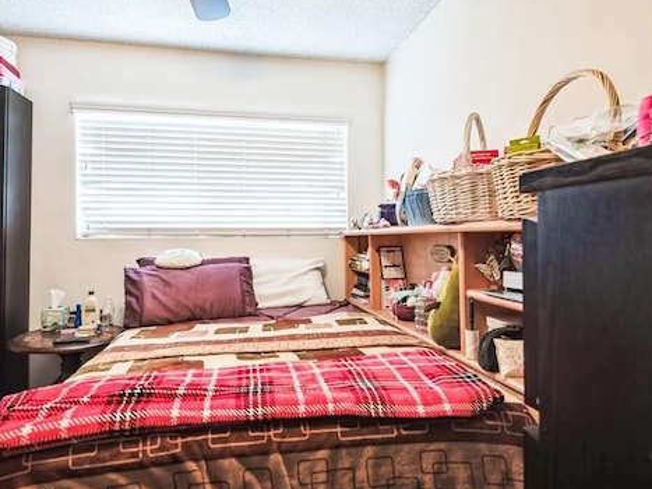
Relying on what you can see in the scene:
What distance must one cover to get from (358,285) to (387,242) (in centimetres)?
42

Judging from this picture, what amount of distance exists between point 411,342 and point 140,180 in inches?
75.0

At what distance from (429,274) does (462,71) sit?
1.00 metres

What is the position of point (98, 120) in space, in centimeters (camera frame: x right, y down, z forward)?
(-141, -76, 243)

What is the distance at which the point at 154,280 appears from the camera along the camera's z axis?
223cm

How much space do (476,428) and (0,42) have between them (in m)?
2.88

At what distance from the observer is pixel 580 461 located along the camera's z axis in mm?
466

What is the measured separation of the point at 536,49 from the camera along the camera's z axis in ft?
4.97

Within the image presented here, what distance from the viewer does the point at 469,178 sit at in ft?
4.50

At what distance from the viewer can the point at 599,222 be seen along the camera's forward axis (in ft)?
1.45

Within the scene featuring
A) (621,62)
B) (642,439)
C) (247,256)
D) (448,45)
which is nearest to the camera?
(642,439)

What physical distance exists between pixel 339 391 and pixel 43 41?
2660 mm

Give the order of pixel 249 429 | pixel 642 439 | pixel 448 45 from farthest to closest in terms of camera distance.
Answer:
pixel 448 45
pixel 249 429
pixel 642 439

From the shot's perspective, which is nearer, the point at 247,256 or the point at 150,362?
the point at 150,362

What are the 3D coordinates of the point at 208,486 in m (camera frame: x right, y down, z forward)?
(-0.26, 0.53, 0.92)

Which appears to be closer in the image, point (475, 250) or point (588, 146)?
point (588, 146)

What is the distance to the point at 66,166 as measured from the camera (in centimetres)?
240

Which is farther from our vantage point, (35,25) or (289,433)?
(35,25)

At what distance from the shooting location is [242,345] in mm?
1632

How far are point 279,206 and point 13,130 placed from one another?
158cm

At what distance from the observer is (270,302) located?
2.53 m

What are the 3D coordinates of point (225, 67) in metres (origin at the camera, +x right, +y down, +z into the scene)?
(-0.66, -1.15, 2.60)

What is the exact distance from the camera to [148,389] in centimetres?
105
